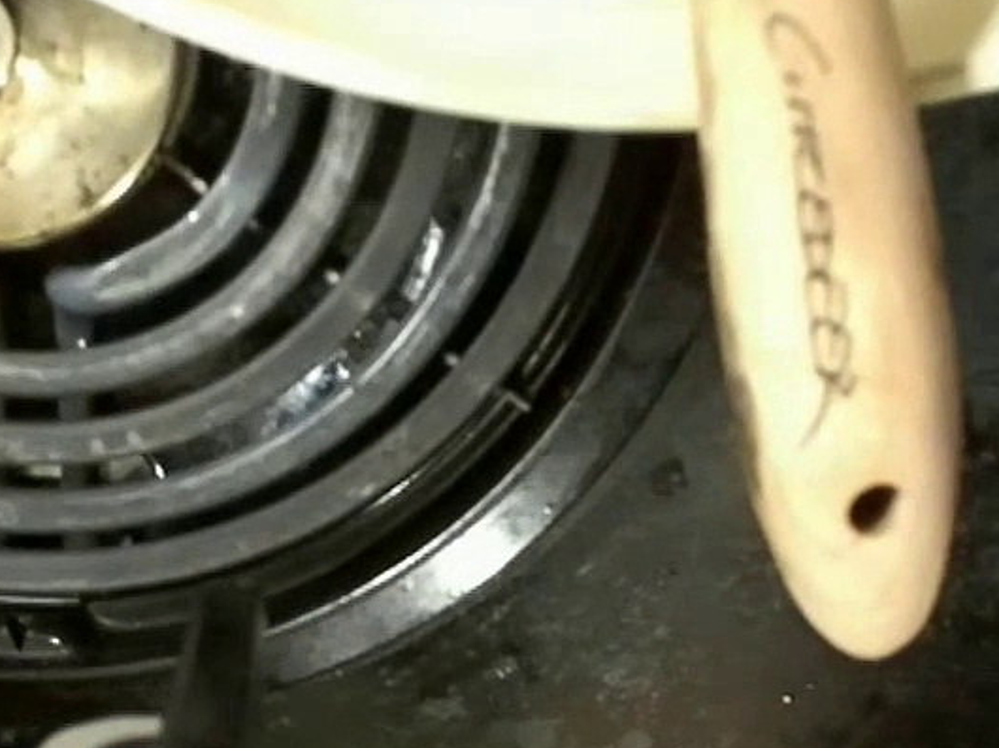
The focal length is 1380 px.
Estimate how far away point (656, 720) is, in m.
0.261
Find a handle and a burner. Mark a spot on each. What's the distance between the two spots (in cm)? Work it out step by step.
Handle: pixel (811, 149), depth ≈ 12.7 cm
Burner: pixel (300, 381), depth ≈ 21.7 cm
Gap in the image plane ≈ 5.4 cm
Depth gap = 21.7 - 12.7 = 9.0 cm
Straight-line distance = √(gap in the image plane² + depth gap²) = √(5.4² + 9.0²) = 10.5 cm
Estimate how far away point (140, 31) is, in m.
0.193
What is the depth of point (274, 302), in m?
0.210
